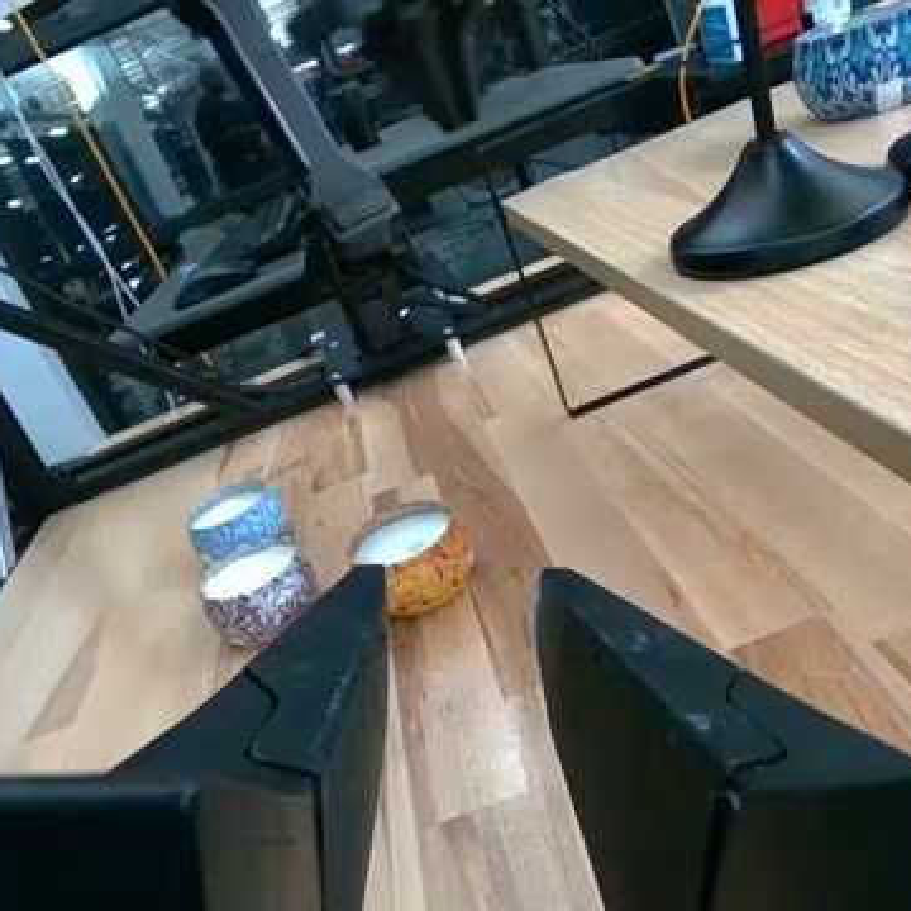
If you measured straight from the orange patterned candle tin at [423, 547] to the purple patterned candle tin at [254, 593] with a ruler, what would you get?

3.8 inches.

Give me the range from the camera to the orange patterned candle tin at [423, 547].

15.7 inches.

